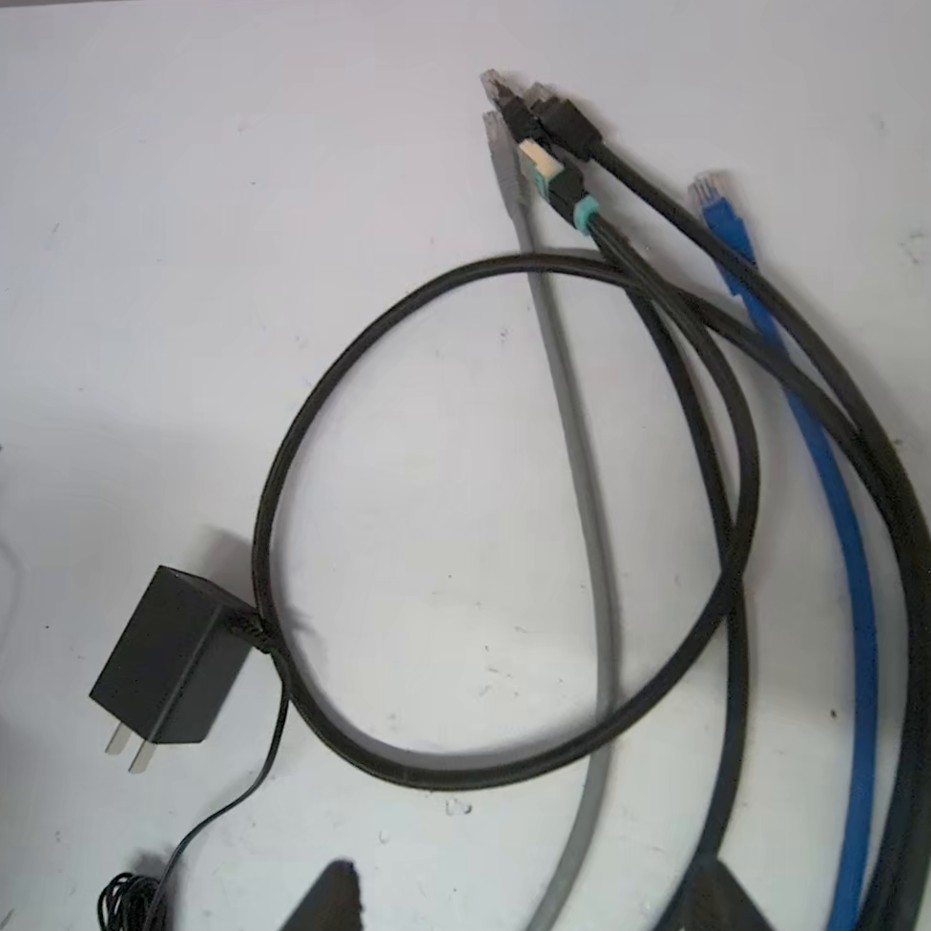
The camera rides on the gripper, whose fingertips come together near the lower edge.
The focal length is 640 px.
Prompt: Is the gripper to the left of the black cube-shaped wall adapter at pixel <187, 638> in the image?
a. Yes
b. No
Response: b

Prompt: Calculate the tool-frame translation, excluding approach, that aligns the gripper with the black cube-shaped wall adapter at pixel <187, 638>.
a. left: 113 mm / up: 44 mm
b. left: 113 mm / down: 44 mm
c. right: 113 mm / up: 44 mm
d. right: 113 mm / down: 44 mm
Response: b

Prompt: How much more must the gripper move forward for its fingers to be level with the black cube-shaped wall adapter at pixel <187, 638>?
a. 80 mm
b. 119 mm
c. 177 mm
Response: b

